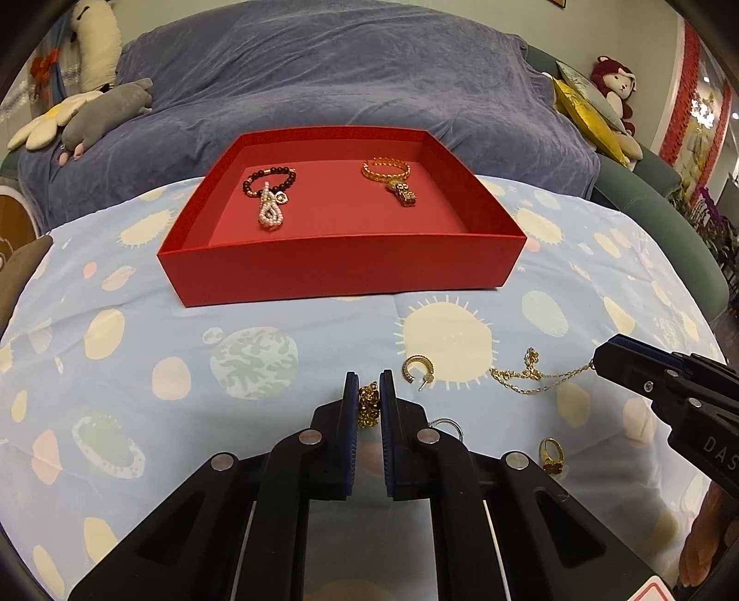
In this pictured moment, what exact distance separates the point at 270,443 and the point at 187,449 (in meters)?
0.048

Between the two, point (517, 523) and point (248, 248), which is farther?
point (248, 248)

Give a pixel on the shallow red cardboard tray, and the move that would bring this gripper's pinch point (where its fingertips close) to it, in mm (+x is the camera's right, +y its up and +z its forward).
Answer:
[342,273], offset (-17, 57, 41)

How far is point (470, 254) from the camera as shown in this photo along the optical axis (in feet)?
0.571

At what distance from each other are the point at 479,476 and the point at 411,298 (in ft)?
0.454

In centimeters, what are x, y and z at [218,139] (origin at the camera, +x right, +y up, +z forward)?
(-39.0, 43.8, 55.8)

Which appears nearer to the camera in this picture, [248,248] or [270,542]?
[270,542]

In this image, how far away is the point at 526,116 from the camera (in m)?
0.792

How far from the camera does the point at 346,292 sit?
18.5 cm

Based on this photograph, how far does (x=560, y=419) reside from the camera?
0.144 metres

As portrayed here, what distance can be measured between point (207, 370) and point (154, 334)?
5.6 centimetres

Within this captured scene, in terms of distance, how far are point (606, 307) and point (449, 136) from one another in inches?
26.41

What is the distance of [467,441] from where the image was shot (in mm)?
136

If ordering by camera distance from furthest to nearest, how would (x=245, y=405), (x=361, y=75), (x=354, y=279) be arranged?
(x=361, y=75), (x=354, y=279), (x=245, y=405)

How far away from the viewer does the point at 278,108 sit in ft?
1.877

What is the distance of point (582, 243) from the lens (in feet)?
0.935

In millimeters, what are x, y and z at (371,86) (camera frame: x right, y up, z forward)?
(-1, 749, 742)

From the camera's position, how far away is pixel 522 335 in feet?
0.604

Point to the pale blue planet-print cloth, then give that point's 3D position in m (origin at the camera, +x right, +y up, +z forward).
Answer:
(139,333), at (-0.162, -0.016, 0.151)
